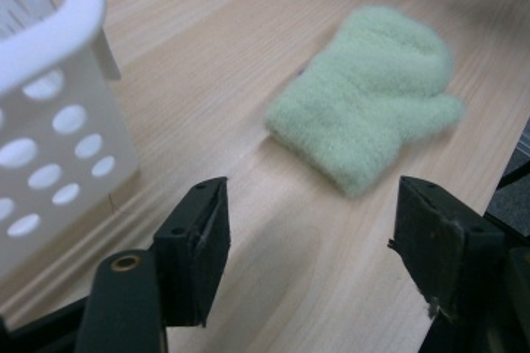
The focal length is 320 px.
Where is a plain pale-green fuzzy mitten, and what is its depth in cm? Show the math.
Pixel: (367, 94)
Edges: (319, 53), (415, 139)
Size in pixels = sqrt((415 - 319)**2 + (139 - 53)**2) = 129 px
Real size ~ 6.5 cm
Depth = focal length * real size / size in pixels = 320 * 6.5 / 129 = 16.1 cm
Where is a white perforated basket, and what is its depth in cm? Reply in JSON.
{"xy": [27, 133], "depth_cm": 7.9}
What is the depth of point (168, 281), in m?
0.067
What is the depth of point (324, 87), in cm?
14.8
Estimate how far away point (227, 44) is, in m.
0.183
